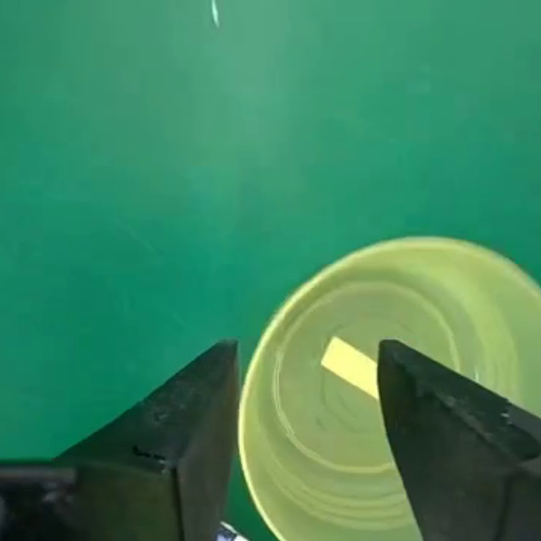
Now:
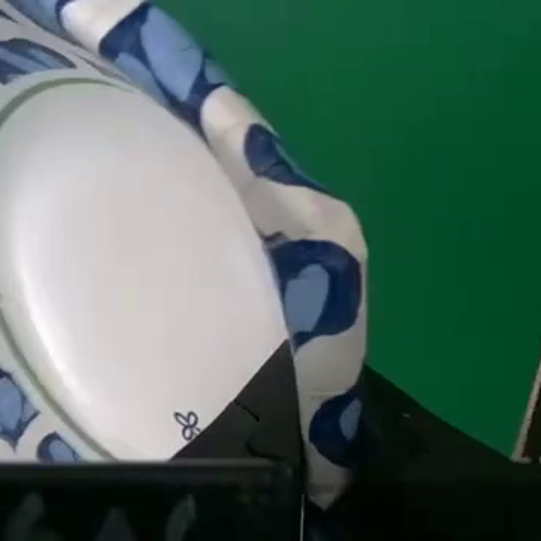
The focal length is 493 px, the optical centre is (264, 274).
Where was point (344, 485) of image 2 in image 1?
on the gripper
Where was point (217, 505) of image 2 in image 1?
on the gripper
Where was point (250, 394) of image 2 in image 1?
on the gripper
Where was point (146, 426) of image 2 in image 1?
out of view
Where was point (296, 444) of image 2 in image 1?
on the gripper
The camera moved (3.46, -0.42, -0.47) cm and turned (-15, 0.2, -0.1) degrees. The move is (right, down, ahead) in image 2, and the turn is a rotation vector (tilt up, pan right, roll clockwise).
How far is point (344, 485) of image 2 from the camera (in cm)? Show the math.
In image 1: it moves with the camera, so can't triangulate
Depth by eye ≈ 7.5 cm
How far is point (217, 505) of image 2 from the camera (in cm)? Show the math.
In image 1: it moves with the camera, so can't triangulate
Depth by eye ≈ 3.5 cm
